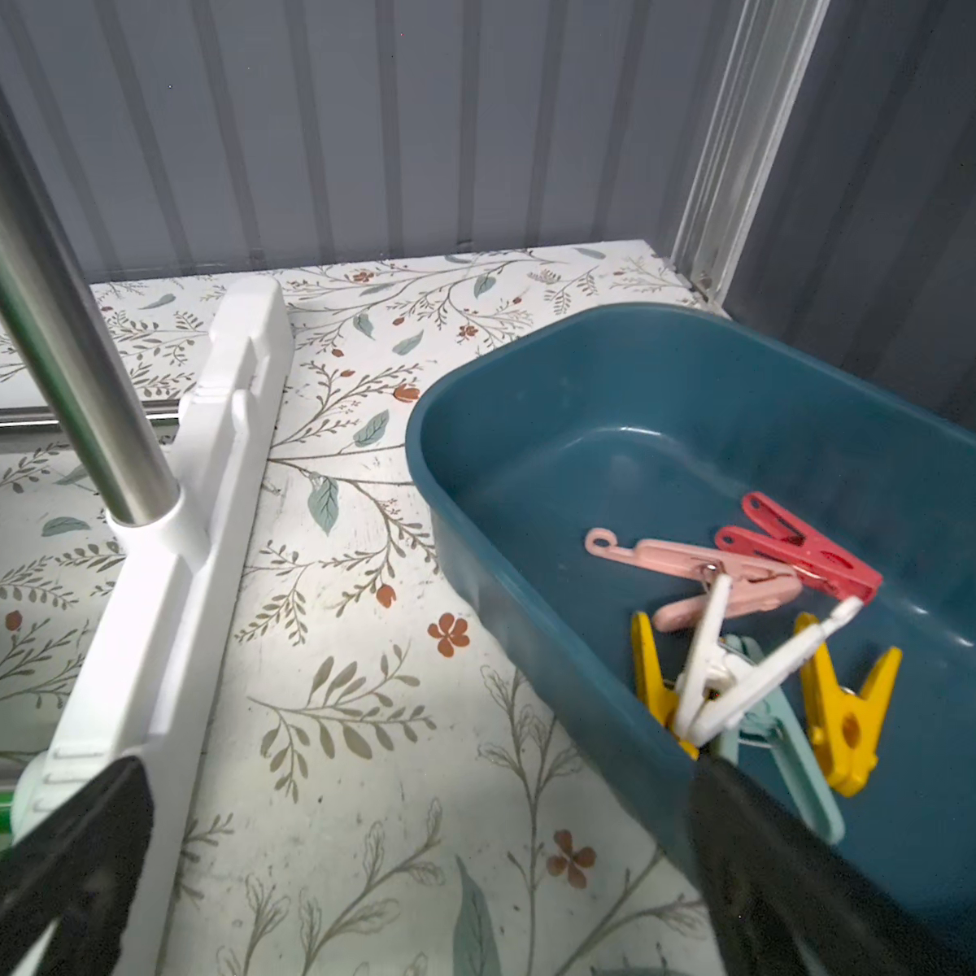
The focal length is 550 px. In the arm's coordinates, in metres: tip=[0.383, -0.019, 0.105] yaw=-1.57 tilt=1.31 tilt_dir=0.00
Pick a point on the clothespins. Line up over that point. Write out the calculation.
Clothespins: pixel (773, 588)
Going straight down, the gripper lands at: (433, 923)
Error right in the image ≈ 0.127 m
Error up in the image ≈ 0.092 m
Image right, in the arm's axes = (cos(yaw), sin(yaw)) = (cos(-1.57), sin(-1.57)) = (0.001, -1.000)
Image up, in the arm's axes = (-sin(yaw), cos(yaw)) = (1.000, 0.001)
Move = error right · image right + error up · image up = 0.127 · (0.001, -1.000) + 0.092 · (1.000, 0.001) = (0.092, -0.127) m
Target = tip + move = (0.383, -0.019) + (0.092, -0.127) = (0.475, -0.146) m
Distance to move = √(0.092² + (-0.127)²) = 0.157 m
Already lined up (within 0.02 m)? 0.157 ≥ 0.02, so no
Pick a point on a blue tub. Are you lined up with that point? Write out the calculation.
Blue tub: pixel (516, 396)
Going straight down, the gripper lands at: (433, 923)
Error right in the image ≈ 0.036 m
Error up in the image ≈ 0.167 m
Image right, in the arm's axes = (cos(yaw), sin(yaw)) = (cos(-1.57), sin(-1.57)) = (0.001, -1.000)
Image up, in the arm's axes = (-sin(yaw), cos(yaw)) = (1.000, 0.001)
Move = error right · image right + error up · image up = 0.036 · (0.001, -1.000) + 0.167 · (1.000, 0.001) = (0.167, -0.036) m
Target = tip + move = (0.383, -0.019) + (0.167, -0.036) = (0.550, -0.055) m
Distance to move = √(0.167² + (-0.036)²) = 0.171 m
Lined up (within 0.02 m)? 0.171 ≥ 0.02, so no
